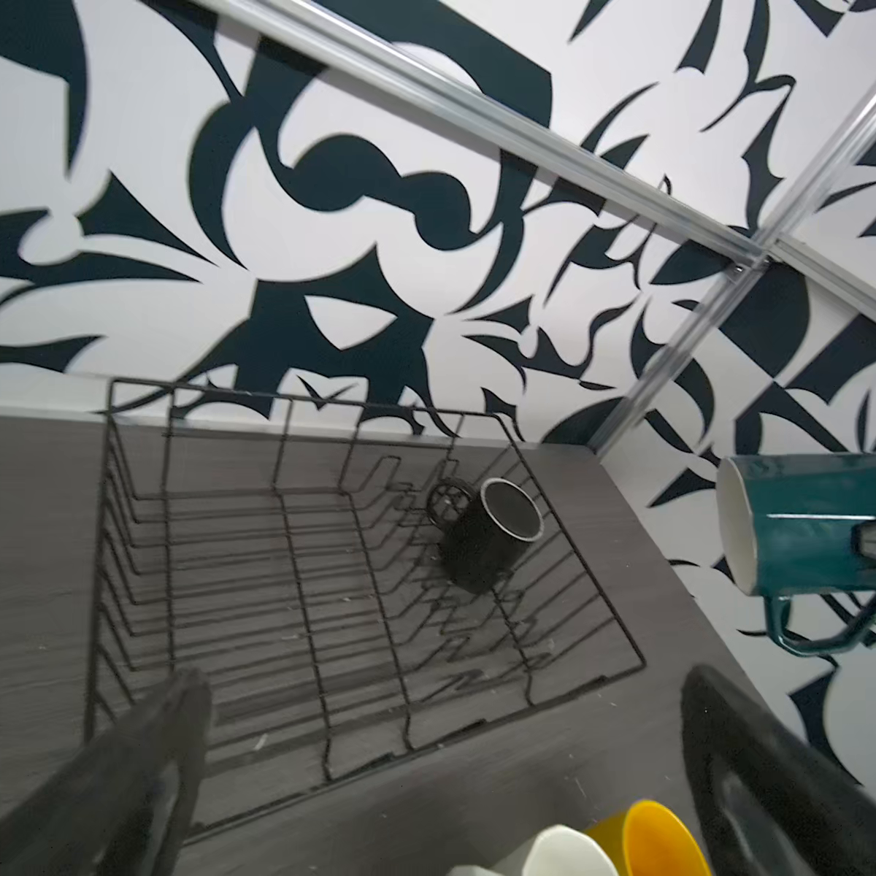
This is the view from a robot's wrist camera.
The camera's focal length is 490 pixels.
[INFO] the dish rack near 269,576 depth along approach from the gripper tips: 12.1 inches.
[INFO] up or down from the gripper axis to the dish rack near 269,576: Down.
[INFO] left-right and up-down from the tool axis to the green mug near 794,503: Right by 8.1 inches and down by 3.1 inches.
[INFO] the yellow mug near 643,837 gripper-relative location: Right by 6.7 inches, down by 15.0 inches and forward by 5.9 inches.
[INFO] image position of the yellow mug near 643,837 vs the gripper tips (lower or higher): Lower.
